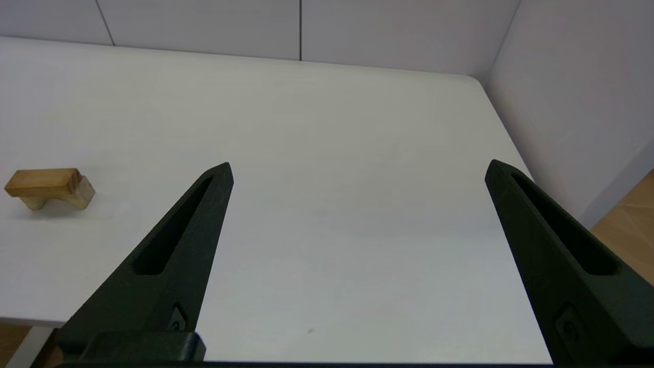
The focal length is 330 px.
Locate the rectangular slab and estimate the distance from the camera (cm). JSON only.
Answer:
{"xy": [41, 182], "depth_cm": 36.7}

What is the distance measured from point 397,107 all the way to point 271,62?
281mm

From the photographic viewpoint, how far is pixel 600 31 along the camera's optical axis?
0.374 m

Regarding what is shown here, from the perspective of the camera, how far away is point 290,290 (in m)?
0.323

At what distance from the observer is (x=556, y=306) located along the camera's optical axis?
0.268 feet

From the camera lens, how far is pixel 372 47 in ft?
2.094

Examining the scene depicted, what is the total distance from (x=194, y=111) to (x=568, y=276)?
54.6 centimetres

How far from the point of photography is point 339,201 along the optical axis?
41.5cm

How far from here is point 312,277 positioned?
334 mm

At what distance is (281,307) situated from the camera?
0.309 m

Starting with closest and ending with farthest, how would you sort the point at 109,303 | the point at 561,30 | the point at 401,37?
the point at 109,303, the point at 561,30, the point at 401,37

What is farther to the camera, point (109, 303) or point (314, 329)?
point (314, 329)

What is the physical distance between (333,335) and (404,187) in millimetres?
218

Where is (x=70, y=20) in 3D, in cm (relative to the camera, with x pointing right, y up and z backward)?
(-50.5, 32.1, -64.3)

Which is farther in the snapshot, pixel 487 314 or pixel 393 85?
pixel 393 85

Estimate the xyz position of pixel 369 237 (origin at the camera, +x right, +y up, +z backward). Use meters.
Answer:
(0.047, -0.061, -0.378)

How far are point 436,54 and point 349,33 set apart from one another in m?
0.174

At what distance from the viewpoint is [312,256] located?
1.158 feet
